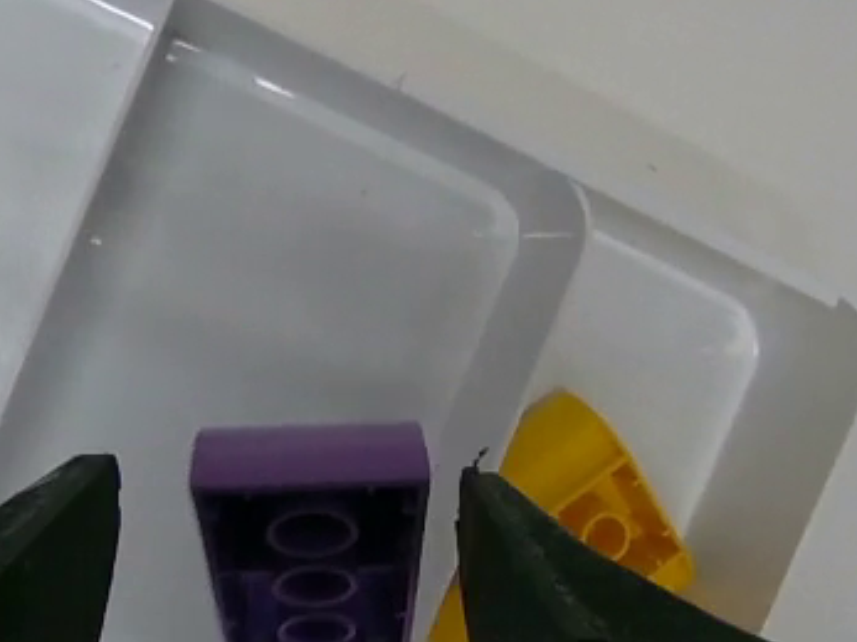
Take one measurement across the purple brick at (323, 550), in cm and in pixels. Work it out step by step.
Real size ≈ 3.3 cm
Edges: (206, 554), (418, 547)
Size in the image = √((418 - 206)² + (554 - 547)²) = 212 px
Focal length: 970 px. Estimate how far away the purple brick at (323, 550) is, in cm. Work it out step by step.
Depth = focal length · real size / size in the image = 970 · 3.3 / 212 = 15.1 cm
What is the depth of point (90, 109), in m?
0.221
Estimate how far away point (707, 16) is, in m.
0.254
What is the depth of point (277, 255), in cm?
23.3
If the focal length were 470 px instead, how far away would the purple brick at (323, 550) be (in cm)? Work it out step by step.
Depth = focal length · real size / size in the image = 470 · 3.3 / 212 = 7.3 cm
